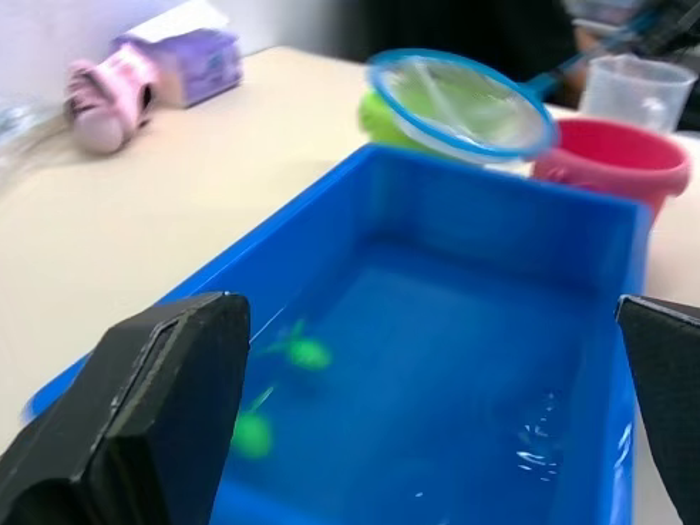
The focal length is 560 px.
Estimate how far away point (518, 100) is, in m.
0.428
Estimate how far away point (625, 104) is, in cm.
50.7
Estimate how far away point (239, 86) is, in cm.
75.5
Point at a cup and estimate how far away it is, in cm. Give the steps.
Location: (633, 91)
Opposite edges: (588, 81), (685, 103)
Size in the image = sqrt((685 - 588)^2 + (103 - 81)^2) = 99 px
True size ≈ 8.8 cm
Distance = focal length * true size / size in the image = 560 * 8.8 / 99 = 49.8 cm
